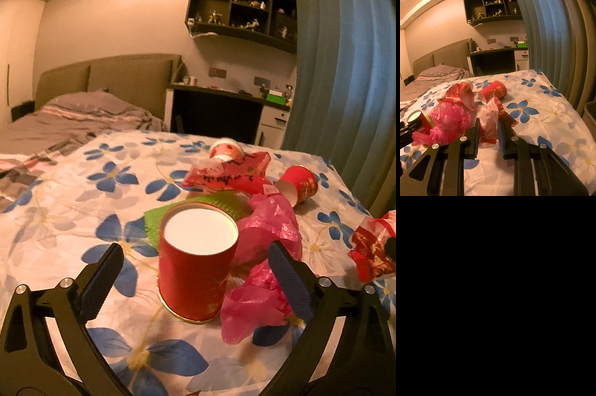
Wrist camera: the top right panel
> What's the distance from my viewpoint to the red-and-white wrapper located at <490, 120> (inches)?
4.5 in.
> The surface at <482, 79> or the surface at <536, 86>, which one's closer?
The surface at <536, 86>.
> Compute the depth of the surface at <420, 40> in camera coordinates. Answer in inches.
57.0 in.
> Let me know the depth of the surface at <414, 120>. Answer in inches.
5.0 in.
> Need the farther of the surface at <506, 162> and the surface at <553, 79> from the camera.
The surface at <553, 79>.
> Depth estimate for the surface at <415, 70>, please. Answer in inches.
65.3 in.
